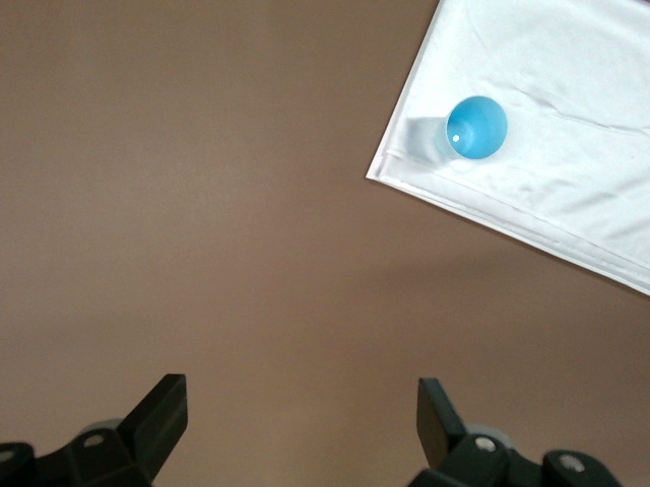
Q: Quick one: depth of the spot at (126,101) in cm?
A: Around 54.7 centimetres.
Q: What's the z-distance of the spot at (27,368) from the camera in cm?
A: Around 59.8 centimetres.
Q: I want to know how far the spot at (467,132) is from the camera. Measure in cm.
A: Around 54.5 centimetres.
